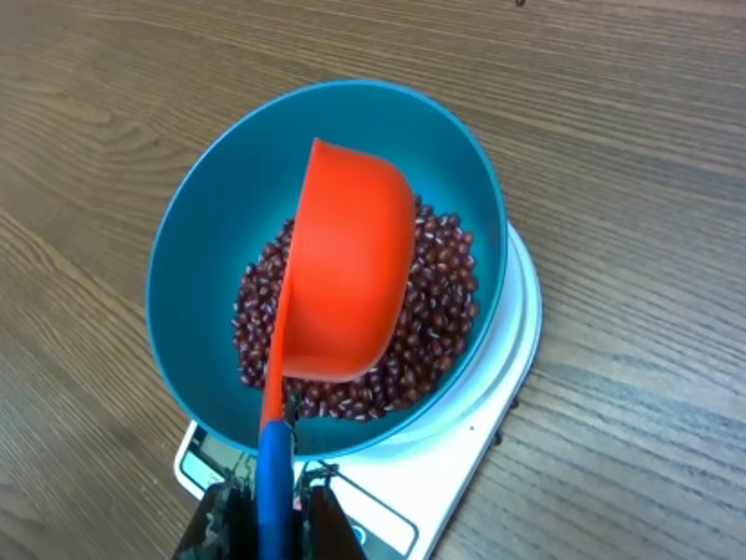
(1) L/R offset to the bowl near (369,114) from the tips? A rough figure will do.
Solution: 0.04 m right to line up with the bowl near (369,114).
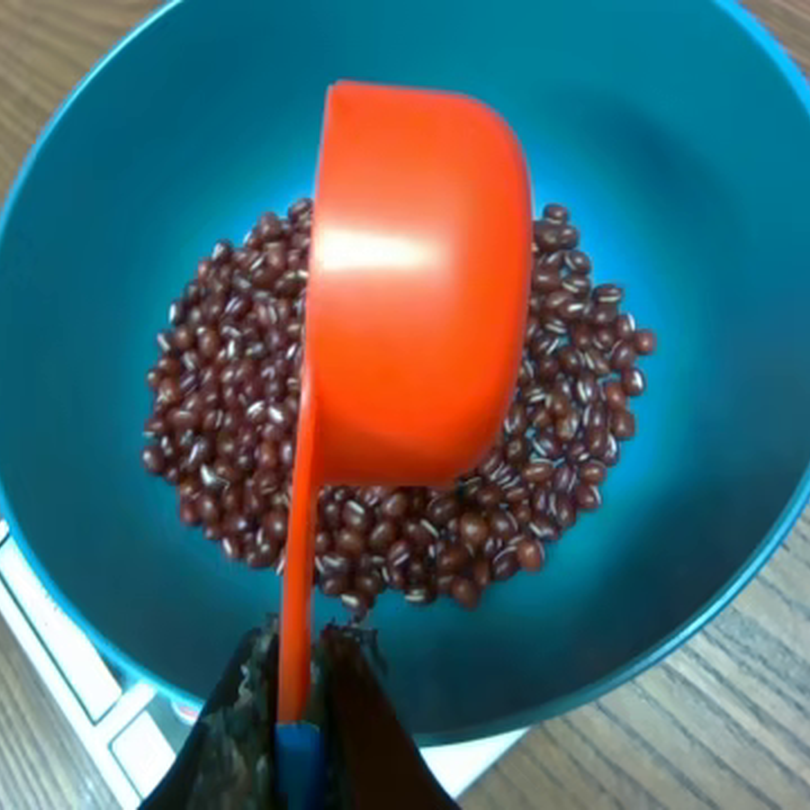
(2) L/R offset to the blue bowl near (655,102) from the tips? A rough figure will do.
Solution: 0.07 m right to line up with the blue bowl near (655,102).
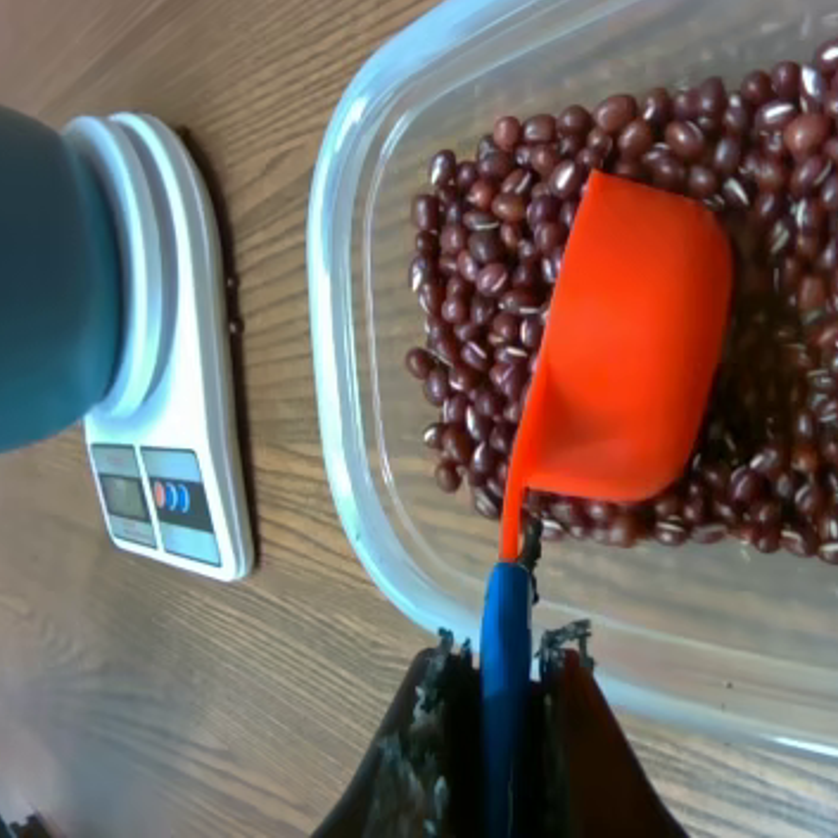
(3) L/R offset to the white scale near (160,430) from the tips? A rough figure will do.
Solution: 0.17 m left to line up with the white scale near (160,430).
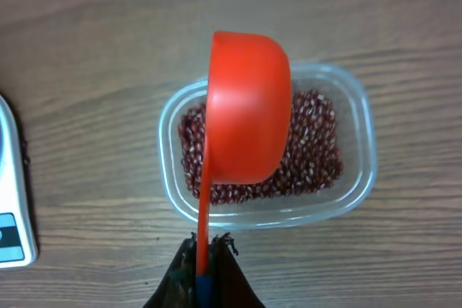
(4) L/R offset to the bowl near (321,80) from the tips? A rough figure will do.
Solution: 0.08 m right to line up with the bowl near (321,80).
